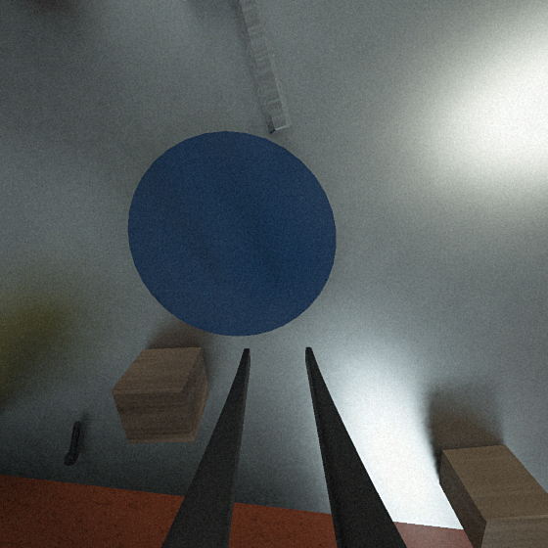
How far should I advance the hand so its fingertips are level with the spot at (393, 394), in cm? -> Projected onto the approach axis, the distance from the fingertips to the spot at (393, 394) comes to 2.1 centimeters.
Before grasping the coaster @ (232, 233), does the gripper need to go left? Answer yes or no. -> Yes
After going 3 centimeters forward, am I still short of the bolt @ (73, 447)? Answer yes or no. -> No
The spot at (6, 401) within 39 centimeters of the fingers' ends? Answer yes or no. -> Yes
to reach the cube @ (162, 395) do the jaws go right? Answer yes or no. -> No
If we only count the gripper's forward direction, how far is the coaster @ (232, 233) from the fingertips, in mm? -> Looking down the gripper's axis, the fingertips are behind the coaster @ (232, 233) by 21 millimeters.
